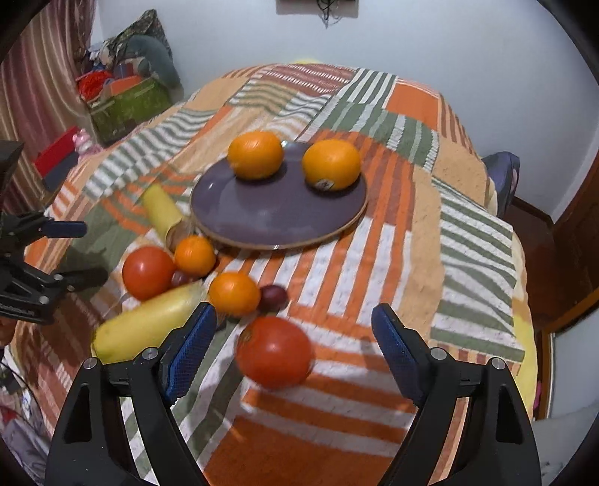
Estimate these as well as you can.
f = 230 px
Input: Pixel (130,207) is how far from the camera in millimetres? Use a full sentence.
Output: The z-distance from the camera to pixel (130,207) is 260 mm.
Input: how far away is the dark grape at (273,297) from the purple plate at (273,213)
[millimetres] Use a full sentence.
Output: Measured point to point, the purple plate at (273,213) and the dark grape at (273,297) are 101 mm apart.
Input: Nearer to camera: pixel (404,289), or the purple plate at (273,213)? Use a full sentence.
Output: Of pixel (404,289) and the purple plate at (273,213), the shallower in depth is pixel (404,289).
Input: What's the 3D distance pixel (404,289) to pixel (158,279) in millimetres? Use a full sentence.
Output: The 3D distance between pixel (404,289) and pixel (158,279) comes to 196 mm.
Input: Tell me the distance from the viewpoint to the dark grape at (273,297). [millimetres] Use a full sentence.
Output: Looking through the camera, the dark grape at (273,297) is about 161 mm away.
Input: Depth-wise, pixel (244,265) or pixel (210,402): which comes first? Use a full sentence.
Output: Between pixel (244,265) and pixel (210,402), the lens is nearest to pixel (210,402).
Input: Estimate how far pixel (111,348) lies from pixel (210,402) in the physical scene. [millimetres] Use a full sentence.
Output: The Euclidean distance from pixel (210,402) to pixel (111,348) measures 83 mm.
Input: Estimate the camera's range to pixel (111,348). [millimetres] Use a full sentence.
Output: Pixel (111,348) sits 117 mm from the camera.
